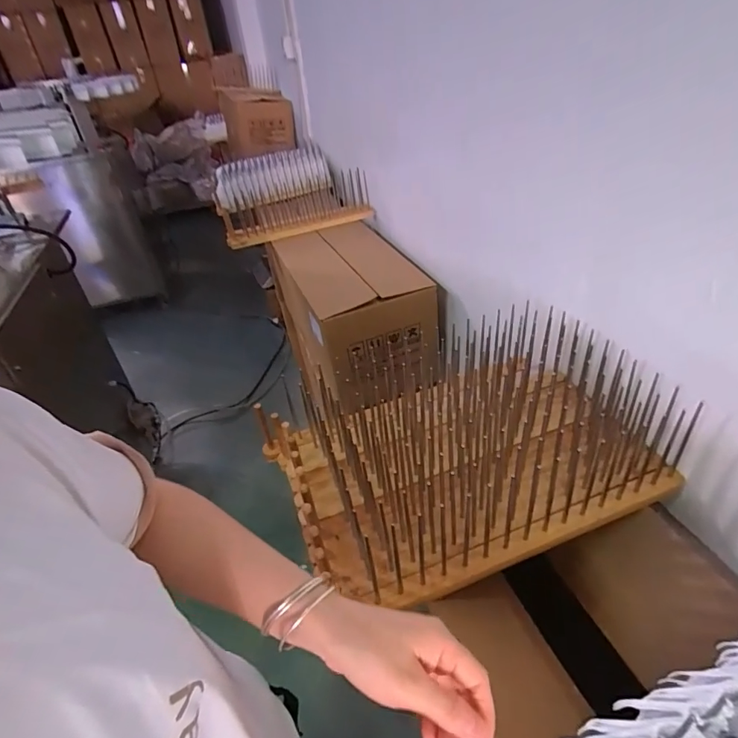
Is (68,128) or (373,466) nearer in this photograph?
(373,466)

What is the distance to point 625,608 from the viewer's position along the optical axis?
573 millimetres

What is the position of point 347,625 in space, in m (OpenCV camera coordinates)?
(-0.015, 0.175, 0.311)

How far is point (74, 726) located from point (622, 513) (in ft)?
1.96

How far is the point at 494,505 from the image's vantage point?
601mm

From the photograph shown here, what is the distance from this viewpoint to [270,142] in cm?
246.5

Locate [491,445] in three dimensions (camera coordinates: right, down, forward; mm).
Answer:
(182, 113, 673)

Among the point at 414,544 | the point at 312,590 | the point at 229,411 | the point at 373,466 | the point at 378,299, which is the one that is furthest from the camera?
the point at 229,411

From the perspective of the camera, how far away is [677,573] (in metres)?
0.55

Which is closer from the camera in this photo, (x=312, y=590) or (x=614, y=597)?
(x=312, y=590)

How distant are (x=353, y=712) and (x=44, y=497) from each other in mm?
1187

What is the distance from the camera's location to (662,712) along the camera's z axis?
13.73 inches

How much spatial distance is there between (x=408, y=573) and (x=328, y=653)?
0.25m

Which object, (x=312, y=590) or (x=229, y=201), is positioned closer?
(x=312, y=590)

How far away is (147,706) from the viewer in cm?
21.7

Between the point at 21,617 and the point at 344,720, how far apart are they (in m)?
1.20

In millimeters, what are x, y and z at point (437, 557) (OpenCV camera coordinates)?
(84, 230, 552)

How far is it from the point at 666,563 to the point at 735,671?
0.22 metres

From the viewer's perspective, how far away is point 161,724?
22.3 centimetres

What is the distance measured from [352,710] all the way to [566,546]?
811mm

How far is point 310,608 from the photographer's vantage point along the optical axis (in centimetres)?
31.9

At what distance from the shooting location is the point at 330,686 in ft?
3.75

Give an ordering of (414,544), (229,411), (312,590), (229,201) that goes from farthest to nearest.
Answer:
(229,411) > (229,201) > (414,544) > (312,590)
